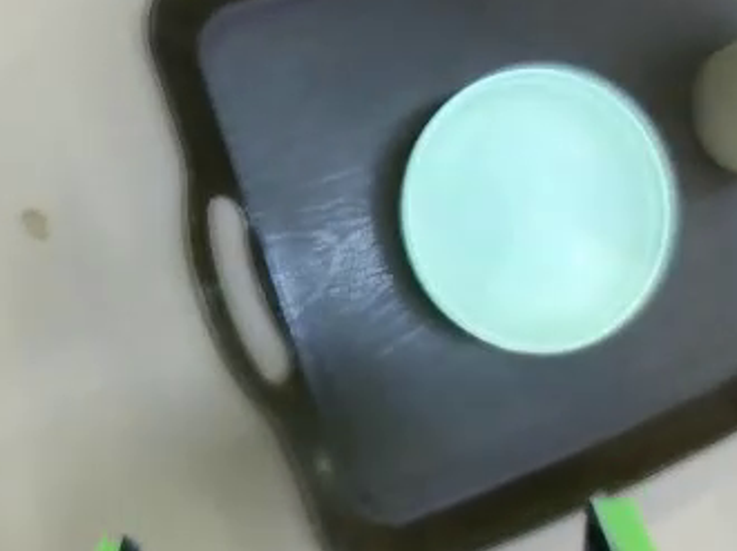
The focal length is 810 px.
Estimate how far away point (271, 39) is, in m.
0.359
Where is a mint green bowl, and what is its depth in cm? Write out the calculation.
Pixel: (537, 186)
Opposite edges: (539, 65), (539, 353)
Span in the image = 353 - 65 = 288 px
Actual span: about 13.7 cm
Distance = focal length * actual span / span in the image = 810 * 13.7 / 288 = 38.5 cm
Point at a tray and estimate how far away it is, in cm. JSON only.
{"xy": [309, 45], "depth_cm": 36.3}
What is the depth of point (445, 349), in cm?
37.0
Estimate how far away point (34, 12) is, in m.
0.339
